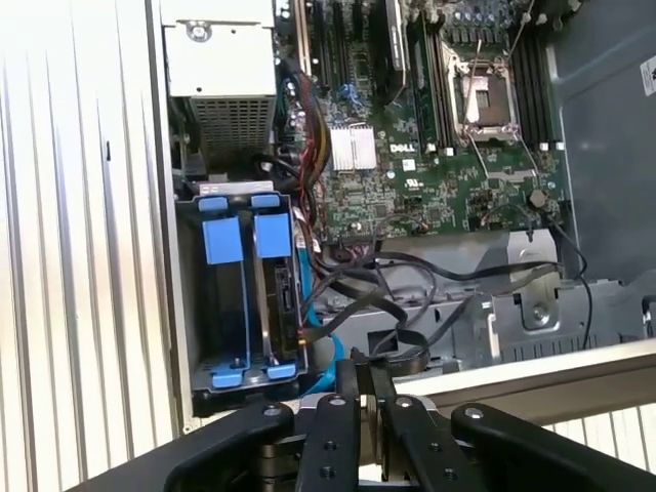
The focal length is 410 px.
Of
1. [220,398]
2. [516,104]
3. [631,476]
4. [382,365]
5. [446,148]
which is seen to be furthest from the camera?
[516,104]

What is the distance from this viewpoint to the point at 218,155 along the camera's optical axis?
1.129ft

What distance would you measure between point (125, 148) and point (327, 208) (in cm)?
20.3

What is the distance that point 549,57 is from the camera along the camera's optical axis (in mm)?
467

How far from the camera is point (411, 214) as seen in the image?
417 mm

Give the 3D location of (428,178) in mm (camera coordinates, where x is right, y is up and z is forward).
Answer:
(106, 76, 424)

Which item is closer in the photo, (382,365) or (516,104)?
(382,365)

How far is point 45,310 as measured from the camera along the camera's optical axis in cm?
35.9

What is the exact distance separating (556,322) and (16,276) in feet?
1.56

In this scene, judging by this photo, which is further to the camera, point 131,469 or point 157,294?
point 157,294

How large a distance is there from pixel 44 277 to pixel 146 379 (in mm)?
129

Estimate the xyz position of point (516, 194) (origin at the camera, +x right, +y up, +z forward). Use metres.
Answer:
(0.208, 0.063, 0.446)

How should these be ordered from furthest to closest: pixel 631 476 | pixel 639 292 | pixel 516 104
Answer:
pixel 516 104 > pixel 639 292 > pixel 631 476

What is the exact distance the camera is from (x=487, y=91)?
1.457 ft

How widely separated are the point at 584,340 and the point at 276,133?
33.8cm

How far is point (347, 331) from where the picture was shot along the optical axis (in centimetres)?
31.2

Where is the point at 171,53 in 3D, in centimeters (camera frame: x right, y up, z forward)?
(-9.1, 11.5, 23.4)

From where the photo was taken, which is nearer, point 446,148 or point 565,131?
point 446,148

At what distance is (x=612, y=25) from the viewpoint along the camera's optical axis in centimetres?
39.4

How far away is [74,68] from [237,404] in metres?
0.36

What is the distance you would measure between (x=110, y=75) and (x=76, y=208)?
0.441ft

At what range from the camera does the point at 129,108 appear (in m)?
0.39

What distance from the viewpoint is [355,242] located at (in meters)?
0.40
